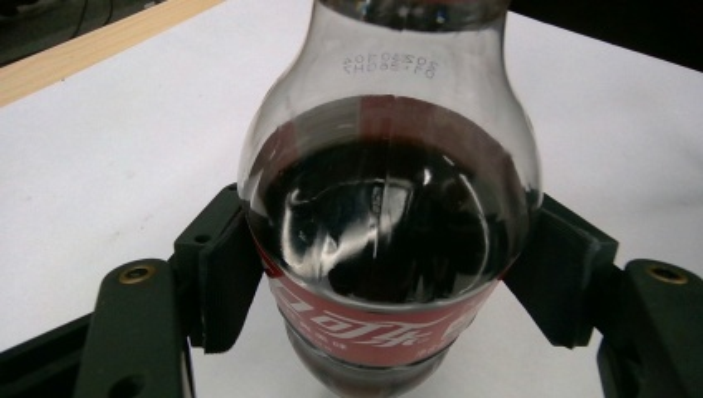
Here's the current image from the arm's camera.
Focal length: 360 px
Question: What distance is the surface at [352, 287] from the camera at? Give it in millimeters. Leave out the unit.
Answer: 67

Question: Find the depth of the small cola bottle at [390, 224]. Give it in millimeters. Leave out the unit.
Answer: 66

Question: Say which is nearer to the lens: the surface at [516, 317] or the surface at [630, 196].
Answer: surface at [516, 317]

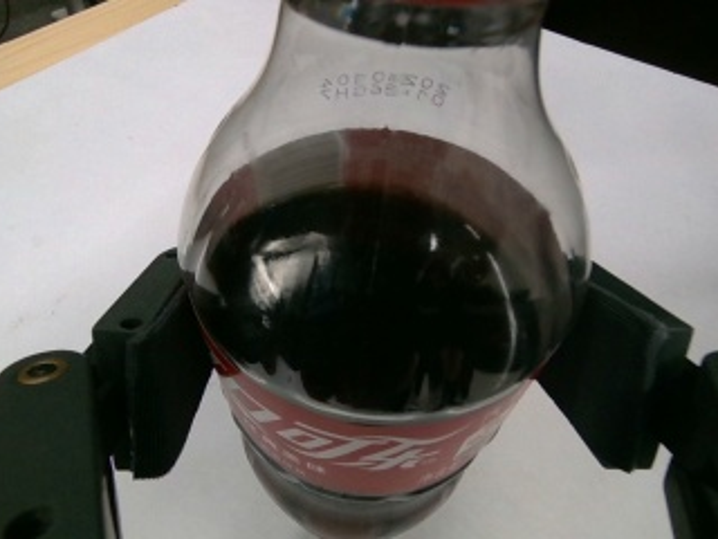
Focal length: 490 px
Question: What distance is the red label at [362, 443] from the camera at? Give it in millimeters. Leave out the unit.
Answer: 73

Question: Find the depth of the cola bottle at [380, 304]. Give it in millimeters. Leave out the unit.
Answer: 65

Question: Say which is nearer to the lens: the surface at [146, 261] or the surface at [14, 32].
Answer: surface at [146, 261]

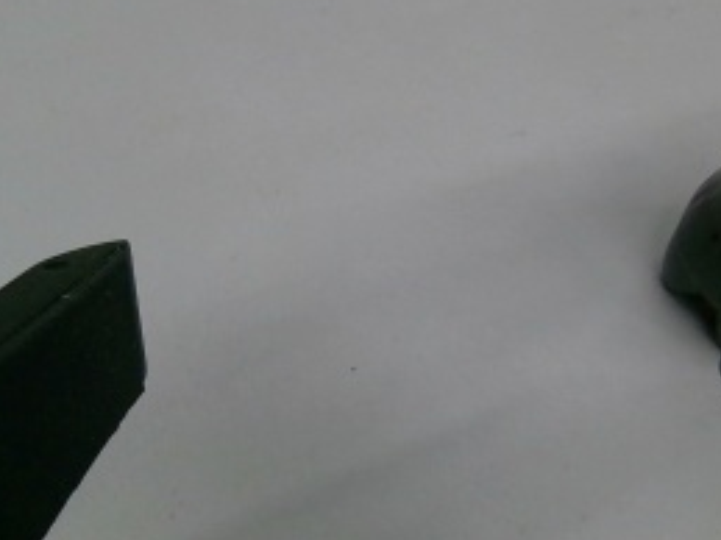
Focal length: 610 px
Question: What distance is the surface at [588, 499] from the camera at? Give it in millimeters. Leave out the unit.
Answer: 163

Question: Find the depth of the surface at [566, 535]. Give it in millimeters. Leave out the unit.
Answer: 158

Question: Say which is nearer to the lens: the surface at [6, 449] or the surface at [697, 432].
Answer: surface at [6, 449]

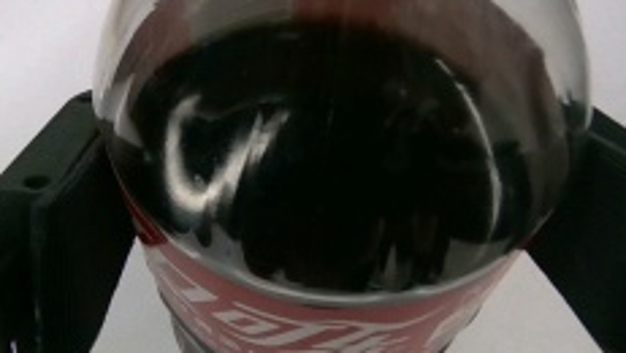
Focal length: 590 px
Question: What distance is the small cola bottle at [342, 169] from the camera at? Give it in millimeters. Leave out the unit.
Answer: 63

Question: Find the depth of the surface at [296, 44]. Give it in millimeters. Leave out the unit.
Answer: 62

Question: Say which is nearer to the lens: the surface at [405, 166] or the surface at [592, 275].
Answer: surface at [405, 166]

